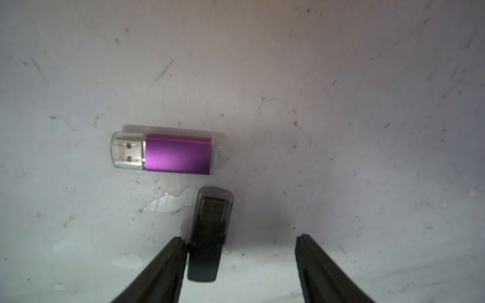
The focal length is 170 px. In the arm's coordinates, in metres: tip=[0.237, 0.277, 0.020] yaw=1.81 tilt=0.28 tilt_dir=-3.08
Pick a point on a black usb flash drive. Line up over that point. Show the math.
Black usb flash drive: pixel (209, 230)
Spot straight below the gripper: (240, 235)
Offset right in the picture ≈ -0.017 m
Offset up in the picture ≈ 0.011 m
Picture right, in the arm's axes = (cos(yaw), sin(yaw)) = (cos(1.81), sin(1.81)) = (-0.237, 0.972)
Picture up, in the arm's axes = (-sin(yaw), cos(yaw)) = (-0.972, -0.237)
Move = offset right × picture right + offset up × picture up = -0.017 × (-0.237, 0.972) + 0.011 × (-0.972, -0.237) = (-0.007, -0.019) m
New position = tip + move = (0.237, 0.277) + (-0.007, -0.019) = (0.230, 0.258) m
Distance to move = √((-0.007)² + (-0.019)²) = 0.02025 m
Lined up before the move (within 0.02 m)? 0.02025 ≥ 0.02, so no
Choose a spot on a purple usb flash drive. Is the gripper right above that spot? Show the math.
Purple usb flash drive: pixel (178, 153)
Spot straight below the gripper: (240, 235)
Offset right in the picture ≈ -0.030 m
Offset up in the picture ≈ 0.051 m
Picture right, in the arm's axes = (cos(yaw), sin(yaw)) = (cos(1.81), sin(1.81)) = (-0.237, 0.972)
Picture up, in the arm's axes = (-sin(yaw), cos(yaw)) = (-0.972, -0.237)
Move = offset right × picture right + offset up × picture up = -0.030 × (-0.237, 0.972) + 0.051 × (-0.972, -0.237) = (-0.042, -0.041) m
New position = tip + move = (0.237, 0.277) + (-0.042, -0.041) = (0.195, 0.236) m
Distance to move = √((-0.042)² + (-0.041)²) = 0.059 m
Lined up (within 0.02 m)? 0.059 ≥ 0.02, so no
